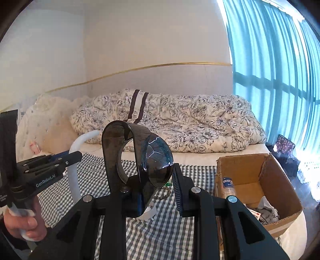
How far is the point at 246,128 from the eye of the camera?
59.5 cm

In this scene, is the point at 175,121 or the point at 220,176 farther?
the point at 175,121

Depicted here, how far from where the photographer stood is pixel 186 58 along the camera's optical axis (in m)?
1.16

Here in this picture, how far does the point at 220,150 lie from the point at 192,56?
3.540 feet

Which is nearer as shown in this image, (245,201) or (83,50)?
(245,201)

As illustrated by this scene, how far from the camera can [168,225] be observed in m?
0.32

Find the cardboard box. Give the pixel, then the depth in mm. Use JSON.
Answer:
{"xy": [258, 174], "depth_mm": 361}

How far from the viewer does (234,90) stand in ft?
4.04

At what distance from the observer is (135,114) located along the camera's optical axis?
41.25 inches

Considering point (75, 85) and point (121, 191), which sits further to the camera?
point (75, 85)

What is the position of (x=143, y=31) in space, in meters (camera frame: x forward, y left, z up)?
(1.129, 0.203, 1.282)

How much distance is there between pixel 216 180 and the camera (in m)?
0.32

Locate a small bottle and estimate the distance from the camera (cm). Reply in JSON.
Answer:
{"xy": [228, 186], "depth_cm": 35.4}

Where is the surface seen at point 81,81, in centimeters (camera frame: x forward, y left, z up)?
(153.7, 123.2, 83.3)

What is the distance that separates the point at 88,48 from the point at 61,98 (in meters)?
0.94

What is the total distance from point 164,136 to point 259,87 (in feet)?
4.50

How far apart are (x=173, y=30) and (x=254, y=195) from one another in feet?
5.32

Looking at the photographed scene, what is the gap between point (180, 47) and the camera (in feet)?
3.69

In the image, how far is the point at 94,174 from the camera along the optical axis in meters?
0.58
